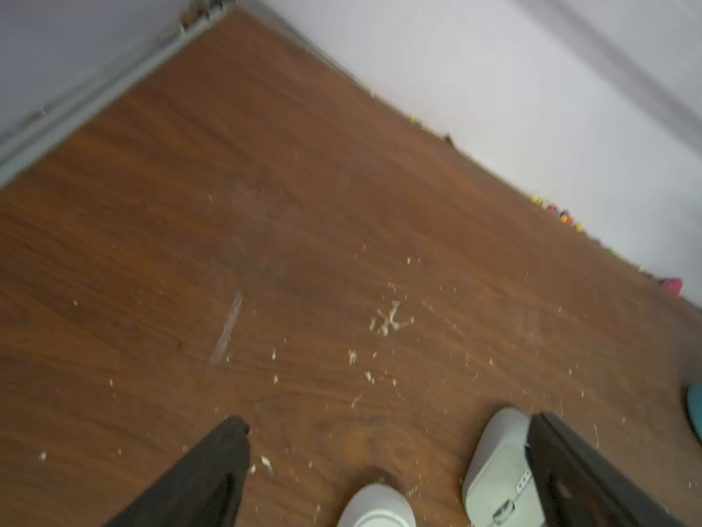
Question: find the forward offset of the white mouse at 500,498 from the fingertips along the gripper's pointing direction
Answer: 8 centimeters

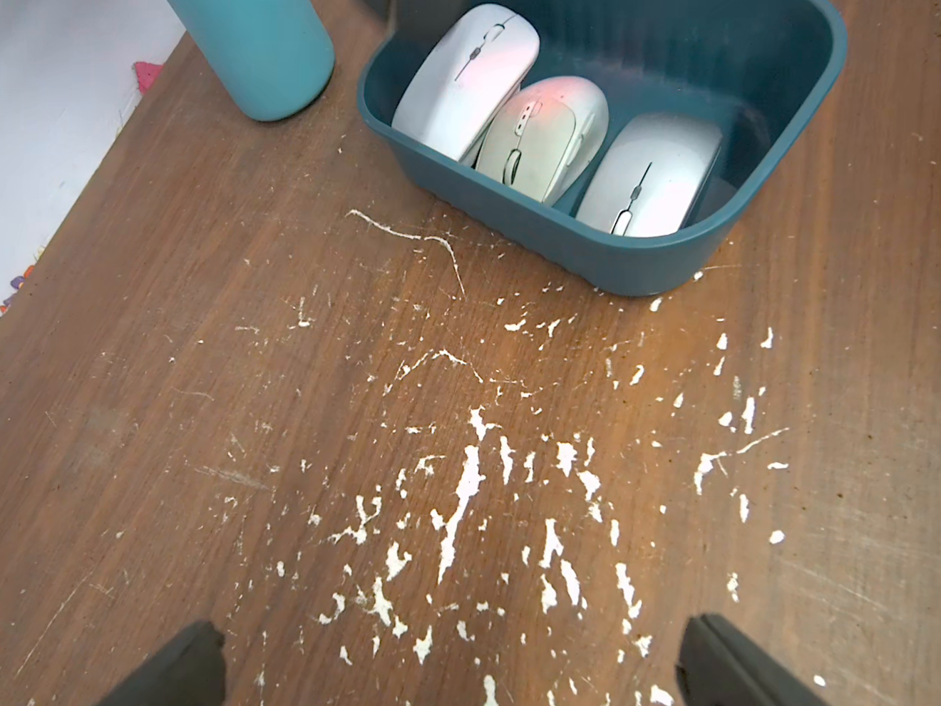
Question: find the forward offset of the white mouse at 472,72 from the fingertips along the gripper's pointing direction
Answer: 28 centimeters

